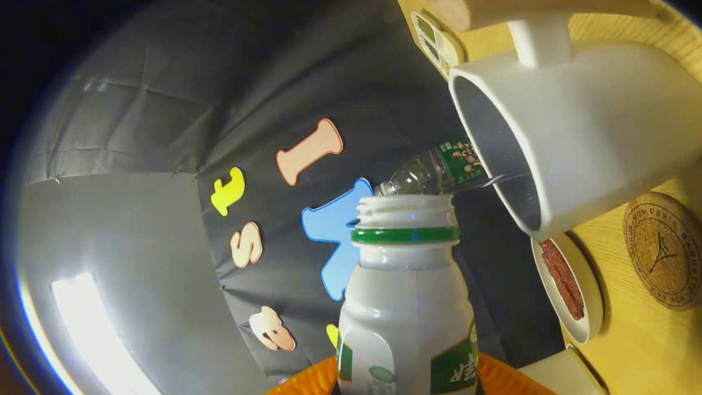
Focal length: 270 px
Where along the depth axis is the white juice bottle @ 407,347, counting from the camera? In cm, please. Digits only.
6.9

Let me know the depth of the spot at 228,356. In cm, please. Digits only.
111.4

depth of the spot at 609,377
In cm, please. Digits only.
12.3

